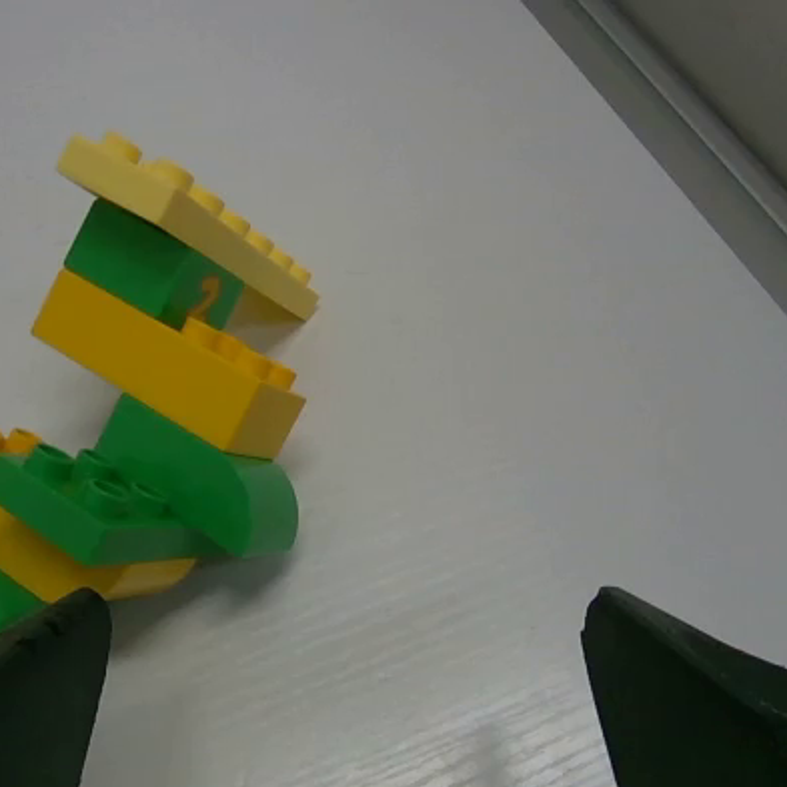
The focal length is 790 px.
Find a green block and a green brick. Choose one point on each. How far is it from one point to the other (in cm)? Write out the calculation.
Green block: at (121, 251), depth ≈ 19.8 cm
Green brick: at (237, 499), depth ≈ 18.8 cm
Gap across the image ≈ 7.0 cm
Depth gap = 19.8 - 18.8 = 1.0 cm
Distance = sqrt(gap across the image^2 + depth gap^2) = sqrt(7.0^2 + 1.0^2) = 7.1 cm
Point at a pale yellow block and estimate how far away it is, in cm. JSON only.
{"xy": [157, 191], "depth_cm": 17.9}
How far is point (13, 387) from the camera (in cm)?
25.1
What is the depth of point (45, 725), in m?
0.12
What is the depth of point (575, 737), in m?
0.20
